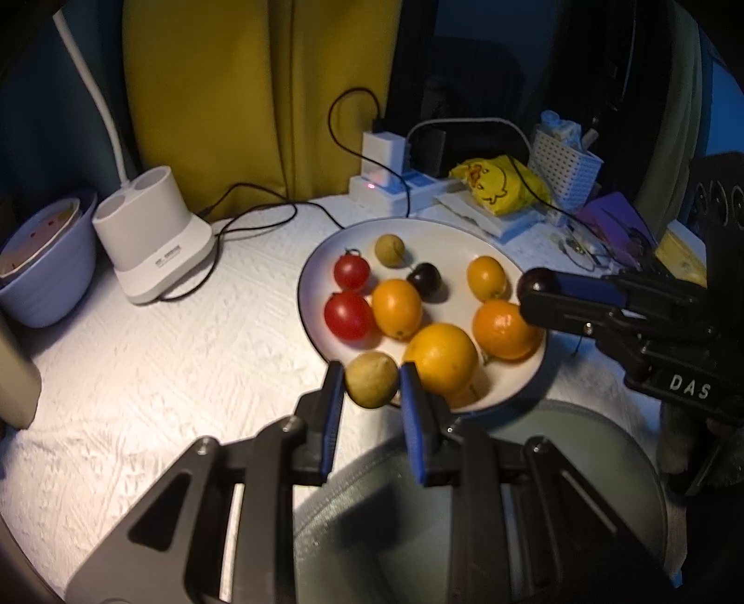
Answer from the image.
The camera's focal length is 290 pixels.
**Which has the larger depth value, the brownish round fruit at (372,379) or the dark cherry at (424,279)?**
The dark cherry is farther.

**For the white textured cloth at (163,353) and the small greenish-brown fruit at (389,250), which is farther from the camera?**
The small greenish-brown fruit is further away.

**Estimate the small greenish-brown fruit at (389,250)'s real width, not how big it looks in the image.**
2.6 centimeters

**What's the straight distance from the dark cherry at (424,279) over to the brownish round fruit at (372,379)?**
About 10.7 centimeters apart.

